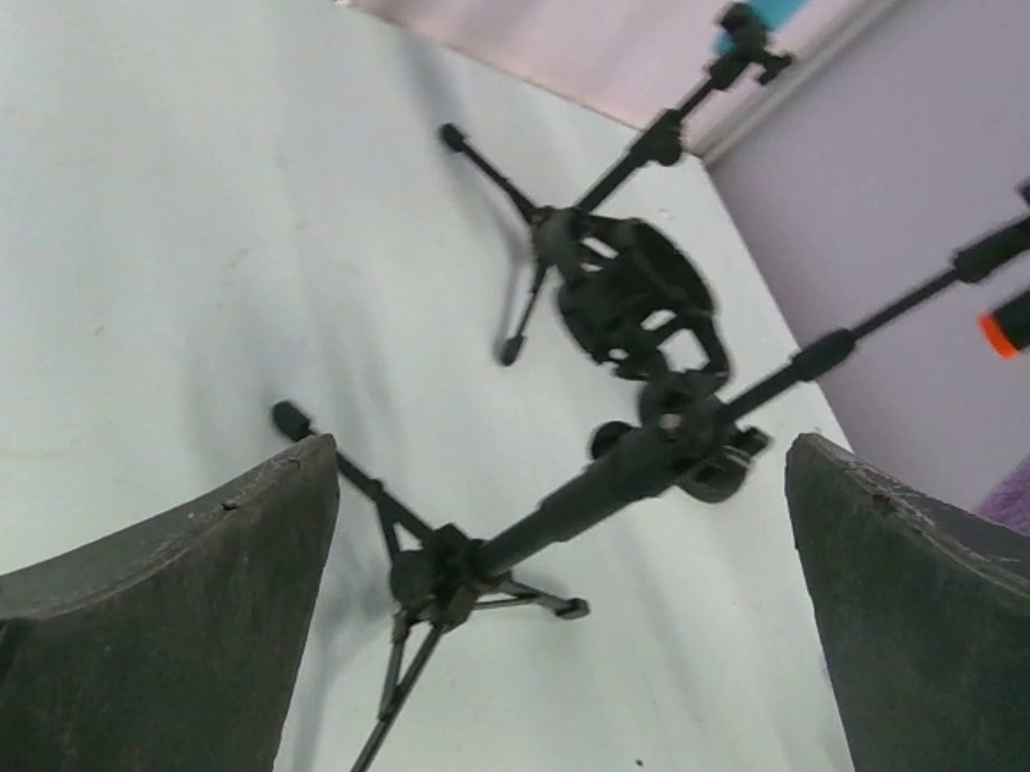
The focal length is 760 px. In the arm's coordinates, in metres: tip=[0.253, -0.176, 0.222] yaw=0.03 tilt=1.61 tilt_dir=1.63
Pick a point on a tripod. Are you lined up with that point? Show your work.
Tripod: pixel (629, 274)
Where the gripper would land if lowered straight down: (183, 731)
Gap right in the image ≈ 0.057 m
Gap up in the image ≈ 0.127 m
Image right, in the arm's axes = (cos(yaw), sin(yaw)) = (cos(0.03), sin(0.03)) = (1.000, 0.030)
Image up, in the arm's axes = (-sin(yaw), cos(yaw)) = (-0.030, 1.000)
Move = gap right × image right + gap up × image up = 0.057 × (1.000, 0.030) + 0.127 × (-0.030, 1.000) = (0.053, 0.129) m
Target = tip + move = (0.253, -0.176) + (0.053, 0.129) = (0.306, -0.047) m
Length of the move = √(0.053² + 0.129²) = 0.139 m
Lined up (within 0.02 m)? 0.139 ≥ 0.02, so no
